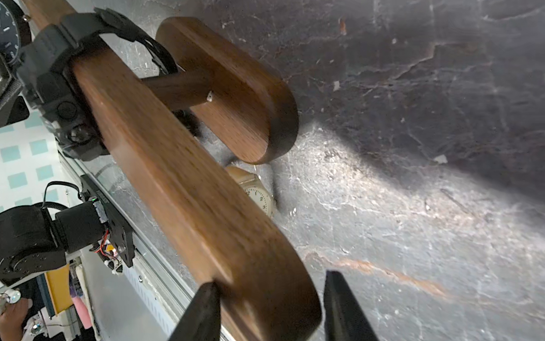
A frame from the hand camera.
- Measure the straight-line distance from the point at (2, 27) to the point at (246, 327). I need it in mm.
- 225 millimeters
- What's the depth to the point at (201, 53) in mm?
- 180 millimeters
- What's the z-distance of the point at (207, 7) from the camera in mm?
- 192 millimeters
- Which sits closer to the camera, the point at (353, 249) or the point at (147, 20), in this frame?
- the point at (353, 249)
